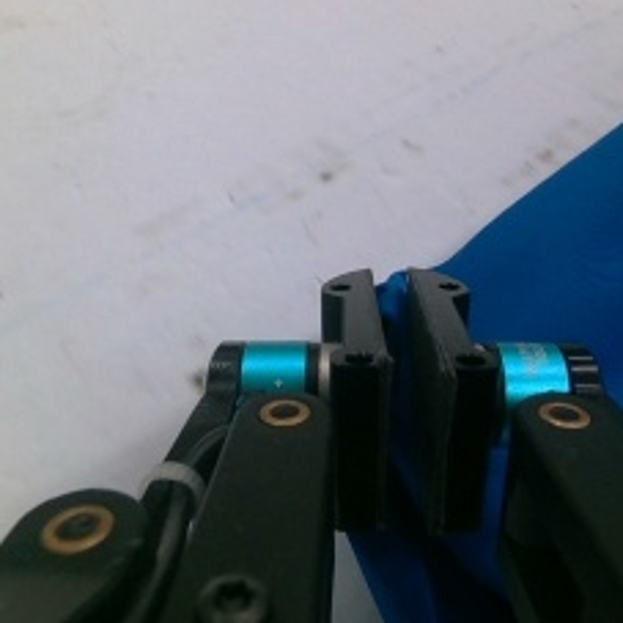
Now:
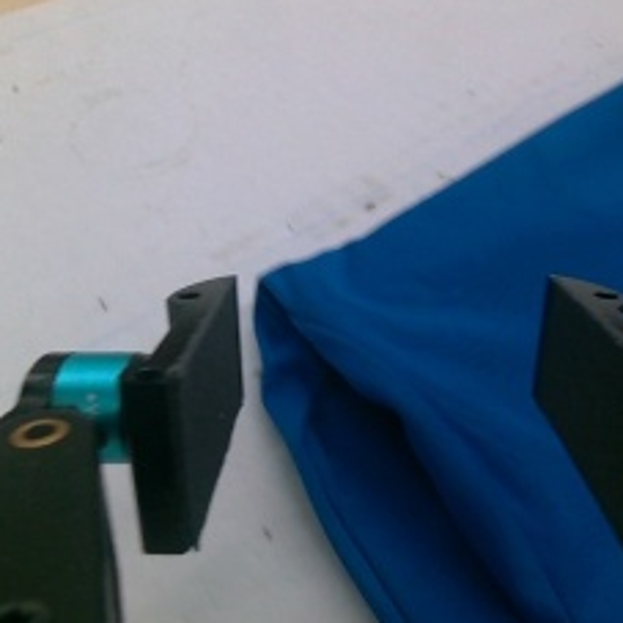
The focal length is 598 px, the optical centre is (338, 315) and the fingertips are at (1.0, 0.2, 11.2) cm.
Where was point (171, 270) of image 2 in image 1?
[85, 247]
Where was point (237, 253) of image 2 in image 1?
[168, 228]
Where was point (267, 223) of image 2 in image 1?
[204, 192]
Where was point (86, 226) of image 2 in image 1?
out of view
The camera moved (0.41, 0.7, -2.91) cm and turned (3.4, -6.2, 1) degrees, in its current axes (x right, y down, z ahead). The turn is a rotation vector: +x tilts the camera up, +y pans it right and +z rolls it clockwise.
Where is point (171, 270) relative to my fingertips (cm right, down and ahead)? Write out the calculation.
Same point in image 1: (85, 247)
Lens distortion: small
Corrected for the turn = (85, 247) rotated by (-3.4, 6.2, -1) degrees = (158, 288)
Parallax in y = 288 - 270 = 18 px
Pixels from centre = 288 - 315 = -27 px
Depth = (focal length × move down - pixels from centre × move ahead) / parallax = (598 × 0.7 - (-27) × (-2.91)) / 18 = (418.6 - 78.57) / 18 = 340.03 / 18 = 18.9 cm
Right of the camera = (x - centre x) × depth / focal length = (171 - 338) × 18.9 / 598 = -5.3 cm
Down from the camera = (y - centre y) × depth / focal length = (270 - 315) × 18.9 / 598 = -1.4 cm
From the fingertips = (right, down, depth) - fingertips = (-5.3, -1.4, 18.9) - (1.0, 0.2, 11.2) = (-6.3, -1.6, 7.7) cm
Would closing now pinch that exact spot? no
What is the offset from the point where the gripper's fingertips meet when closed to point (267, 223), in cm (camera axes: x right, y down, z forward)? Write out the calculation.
Same point in image 1: (204, 192)
Lens distortion: small
Corrected for the turn = (204, 192) rotated by (-3.4, 6.2, -1) degrees = (270, 232)
Parallax in y = 232 - 223 = 9 px, too small to triangulate
Depth by eye ≈ 20.8 cm
Right of the camera = (x - centre x) × depth / focal length = (267 - 338) × 20.8 / 598 = -2.5 cm
Down from the camera = (y - centre y) × depth / focal length = (223 - 315) × 20.8 / 598 = -3.2 cm
From the fingertips = (right, down, depth) - fingertips = (-2.5, -3.2, 20.8) - (1.0, 0.2, 11.2) = (-3.5, -3.4, 9.6) cm
Would closing now pinch that exact spot? no
